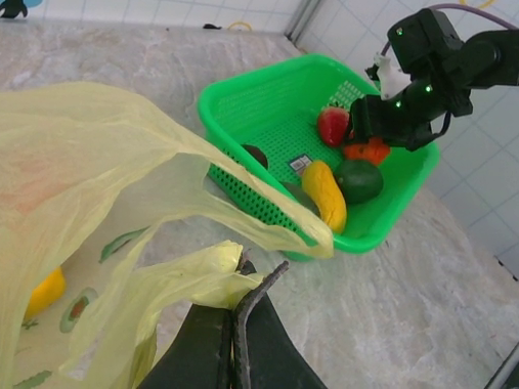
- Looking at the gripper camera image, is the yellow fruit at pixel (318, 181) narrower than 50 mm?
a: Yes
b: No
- a
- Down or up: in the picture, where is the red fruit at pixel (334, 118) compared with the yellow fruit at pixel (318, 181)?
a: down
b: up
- b
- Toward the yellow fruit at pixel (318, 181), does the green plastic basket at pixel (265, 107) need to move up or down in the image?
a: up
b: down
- b
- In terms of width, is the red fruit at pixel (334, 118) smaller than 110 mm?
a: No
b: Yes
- b
